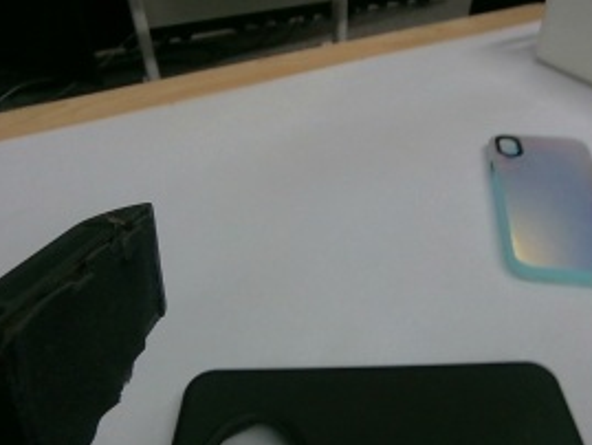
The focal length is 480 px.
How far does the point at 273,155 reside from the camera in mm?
363

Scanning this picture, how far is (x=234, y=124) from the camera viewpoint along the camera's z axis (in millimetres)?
398

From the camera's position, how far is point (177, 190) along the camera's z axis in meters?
0.335

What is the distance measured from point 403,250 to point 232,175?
136 millimetres

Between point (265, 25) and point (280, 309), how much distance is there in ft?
7.291

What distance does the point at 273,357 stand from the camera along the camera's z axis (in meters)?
0.233

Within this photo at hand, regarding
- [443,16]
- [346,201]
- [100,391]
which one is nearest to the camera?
[100,391]

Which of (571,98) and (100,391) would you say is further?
(571,98)

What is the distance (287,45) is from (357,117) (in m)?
1.878

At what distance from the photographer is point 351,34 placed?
7.259ft

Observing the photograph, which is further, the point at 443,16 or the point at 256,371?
the point at 443,16

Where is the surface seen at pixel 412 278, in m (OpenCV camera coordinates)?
(0.066, 0.032, 0.264)

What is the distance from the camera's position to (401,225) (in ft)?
0.978

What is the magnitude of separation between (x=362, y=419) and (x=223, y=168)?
0.212 m

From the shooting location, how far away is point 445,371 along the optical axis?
0.210 metres

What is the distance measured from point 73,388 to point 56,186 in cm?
31.1

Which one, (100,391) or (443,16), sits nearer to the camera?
(100,391)

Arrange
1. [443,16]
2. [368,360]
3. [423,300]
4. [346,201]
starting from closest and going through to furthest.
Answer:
1. [368,360]
2. [423,300]
3. [346,201]
4. [443,16]

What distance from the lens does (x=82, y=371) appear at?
2.69 inches

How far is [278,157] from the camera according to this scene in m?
0.361

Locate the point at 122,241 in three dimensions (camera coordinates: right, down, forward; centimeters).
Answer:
(-2.6, 0.3, 7.7)

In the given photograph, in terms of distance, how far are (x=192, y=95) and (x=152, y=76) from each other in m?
1.330

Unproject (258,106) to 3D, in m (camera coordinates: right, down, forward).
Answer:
(-0.032, -0.101, 0.421)
